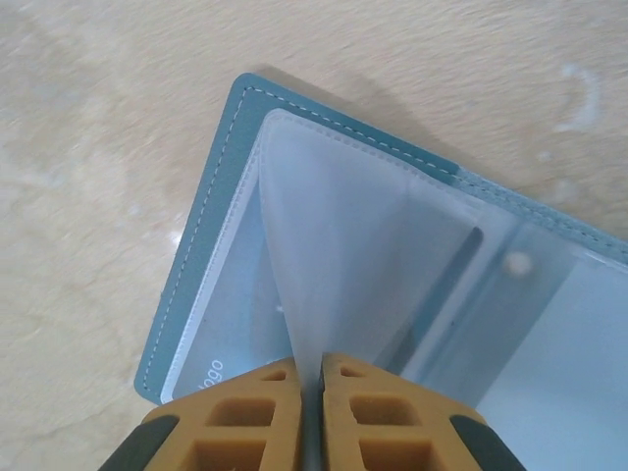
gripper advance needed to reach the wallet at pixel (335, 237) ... 15 mm
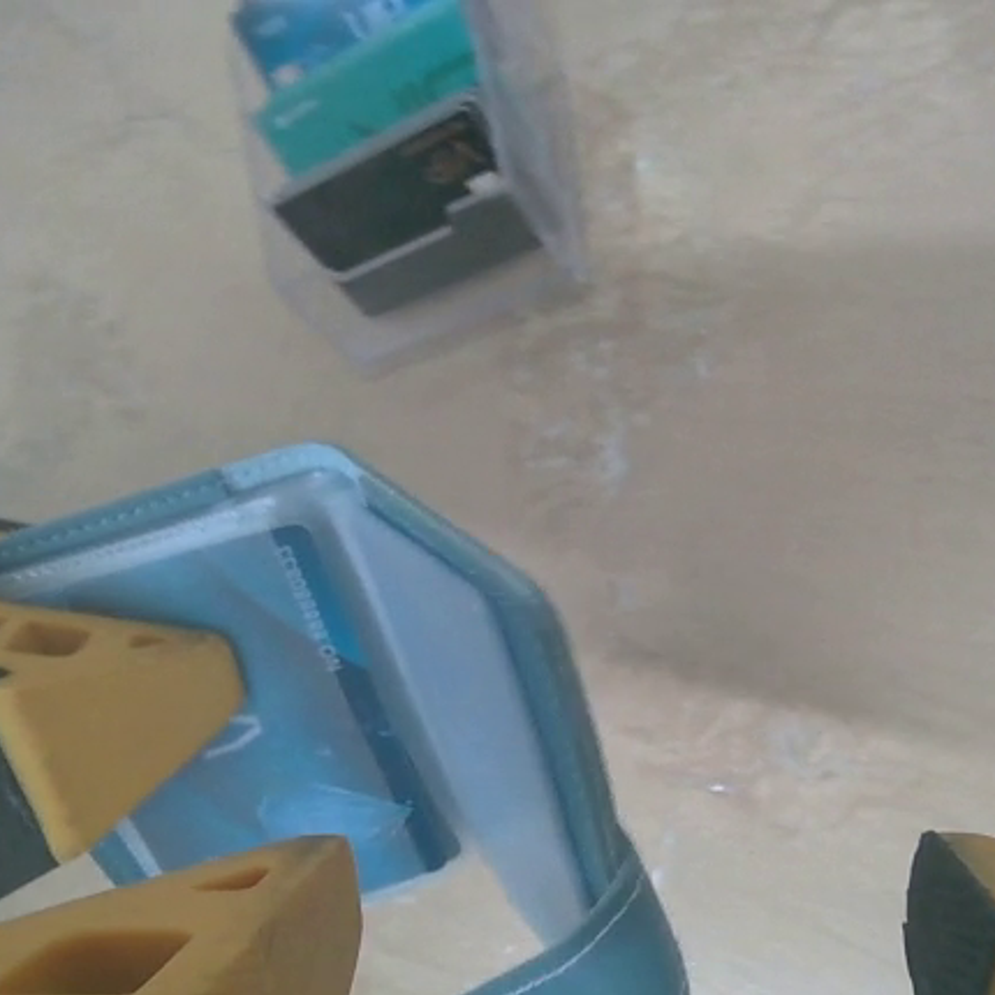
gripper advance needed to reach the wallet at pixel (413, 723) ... 76 mm
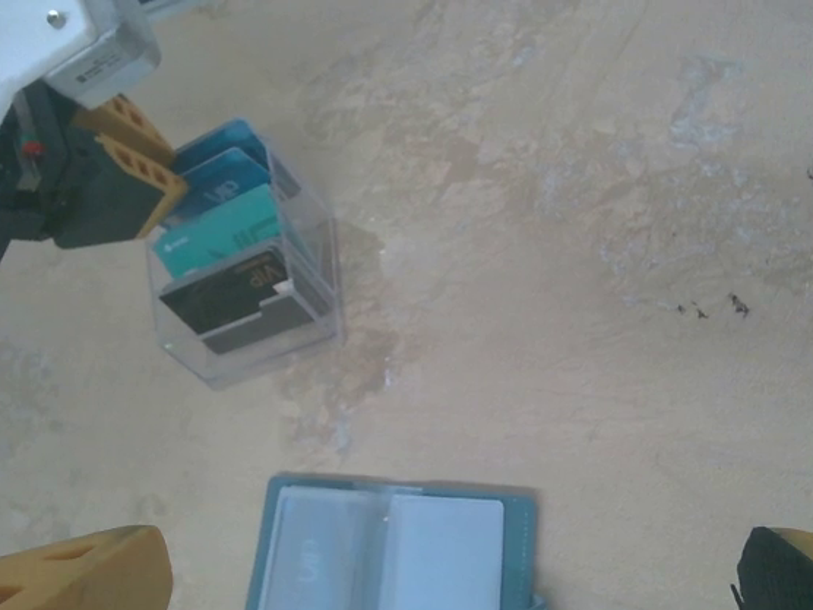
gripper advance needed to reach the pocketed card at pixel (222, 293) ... 247 mm
